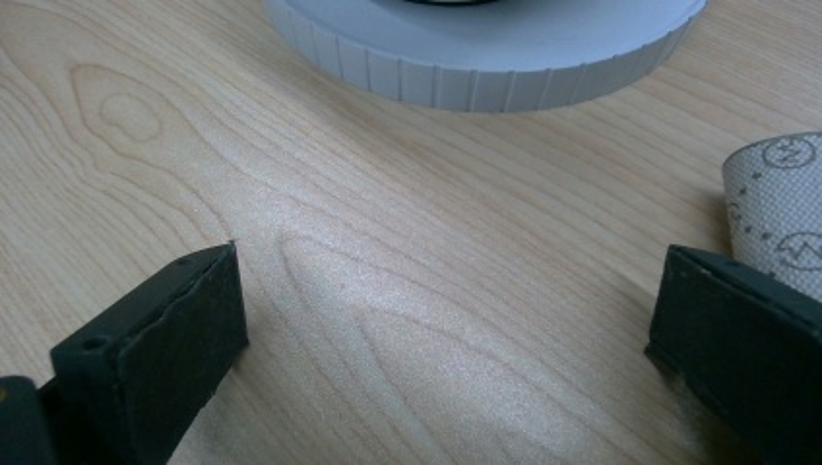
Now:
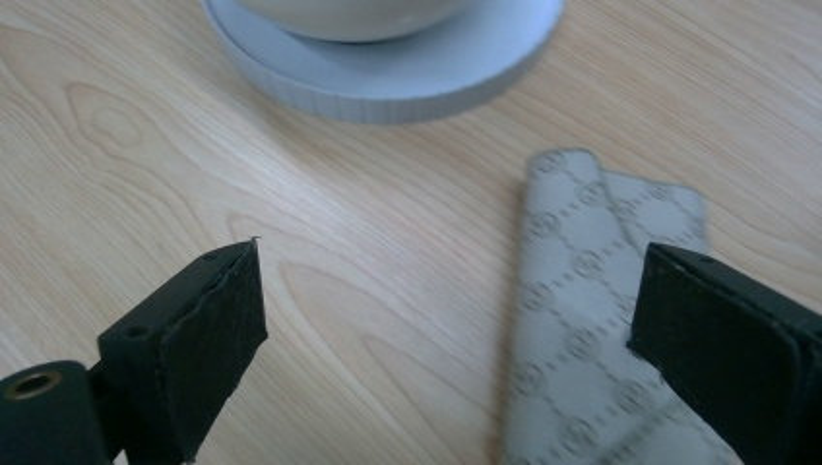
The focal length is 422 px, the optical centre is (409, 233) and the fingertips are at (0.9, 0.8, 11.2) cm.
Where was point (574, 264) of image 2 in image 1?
out of view
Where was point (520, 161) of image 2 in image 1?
[697, 162]
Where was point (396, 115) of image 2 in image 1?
[514, 96]
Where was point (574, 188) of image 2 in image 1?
out of view
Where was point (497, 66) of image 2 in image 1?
[659, 29]
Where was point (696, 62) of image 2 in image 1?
out of view
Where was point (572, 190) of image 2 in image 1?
out of view
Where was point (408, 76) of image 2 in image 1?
[533, 43]
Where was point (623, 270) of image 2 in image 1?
out of view
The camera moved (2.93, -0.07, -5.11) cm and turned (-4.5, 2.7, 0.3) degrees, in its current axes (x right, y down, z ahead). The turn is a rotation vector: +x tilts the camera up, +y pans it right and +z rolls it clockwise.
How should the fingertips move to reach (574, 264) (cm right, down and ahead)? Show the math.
Match in image 1: out of view, so can't triangulate
Estimated depth ≈ 12.6 cm
Right of the camera = (x − centre x) × depth ÷ focal length = (574 − 409) × 12.6 ÷ 422 = 4.9 cm
Down from the camera = (y − centre y) × depth ÷ focal length = (264 − 233) × 12.6 ÷ 422 = 0.9 cm
Offset = (right, down, depth) − fingertips = (4.9, 0.9, 12.6) − (0.9, 0.8, 11.2) = (4.0, 0.1, 1.4) cm
Between the fingers? maybe
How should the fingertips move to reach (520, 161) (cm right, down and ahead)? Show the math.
Match in image 1: (697, 162)
Lens distortion: small
Without the rotation = (697, 162) rotated by (4.5, -2.7, -0.3) degrees = (673, 129)
Shift in x = 673 − 520 = 153 px
Pixels from centre = 673 − 409 = 264 px
Depth = (focal length × move right − pixels from centre × move ahead) ÷ shift = (422 × 2.93 − 264 × (-5.11)) ÷ 153 = (1236.46 − (-1349.04)) ÷ 153 = 2585.5 ÷ 153 = 16.9 cm
Right of the camera = (x − centre x) × depth ÷ focal length = (520 − 409) × 16.9 ÷ 422 = 4.4 cm
Down from the camera = (y − centre y) × depth ÷ focal length = (161 − 233) × 16.9 ÷ 422 = -2.9 cm
Offset = (right, down, depth) − fingertips = (4.4, -2.9, 16.9) − (0.9, 0.8, 11.2) = (3.5, -3.7, 5.7) cm
Between the fingers? no
